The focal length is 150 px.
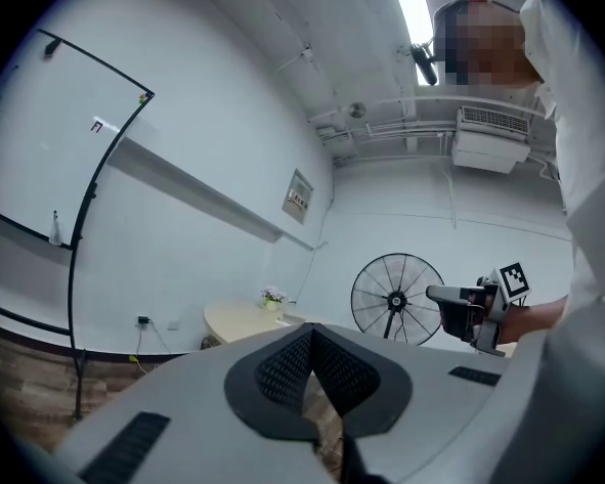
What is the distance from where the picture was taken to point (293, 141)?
1.69 m

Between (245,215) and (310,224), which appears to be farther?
(310,224)

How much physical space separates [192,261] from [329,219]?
75.46 inches

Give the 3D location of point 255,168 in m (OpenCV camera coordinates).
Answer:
(-0.437, -0.683, 1.335)

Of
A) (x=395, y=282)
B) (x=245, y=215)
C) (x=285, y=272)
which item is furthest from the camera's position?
(x=285, y=272)

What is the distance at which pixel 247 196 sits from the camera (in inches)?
51.70

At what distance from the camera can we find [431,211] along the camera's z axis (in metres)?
1.64

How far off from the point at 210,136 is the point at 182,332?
159.2cm

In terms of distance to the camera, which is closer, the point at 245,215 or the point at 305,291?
the point at 245,215

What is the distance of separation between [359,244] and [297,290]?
1082 millimetres

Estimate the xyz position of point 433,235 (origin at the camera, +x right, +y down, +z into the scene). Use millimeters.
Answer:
(1610, -85, 1561)

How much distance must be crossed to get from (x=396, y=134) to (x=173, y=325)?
10.824 feet

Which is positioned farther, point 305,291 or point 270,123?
point 305,291

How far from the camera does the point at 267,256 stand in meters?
1.78

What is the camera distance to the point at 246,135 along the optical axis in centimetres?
119.7

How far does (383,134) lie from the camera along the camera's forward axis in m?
1.78

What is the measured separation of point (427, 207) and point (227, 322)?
240.9 cm

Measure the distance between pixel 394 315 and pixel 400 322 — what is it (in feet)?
0.26

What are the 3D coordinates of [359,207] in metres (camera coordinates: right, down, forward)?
(0.853, -0.525, 2.202)

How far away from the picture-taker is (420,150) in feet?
6.04

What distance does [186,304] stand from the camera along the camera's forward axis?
41.93 inches

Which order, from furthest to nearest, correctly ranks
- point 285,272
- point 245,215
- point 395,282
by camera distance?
1. point 285,272
2. point 245,215
3. point 395,282

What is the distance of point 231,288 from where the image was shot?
56.07 inches
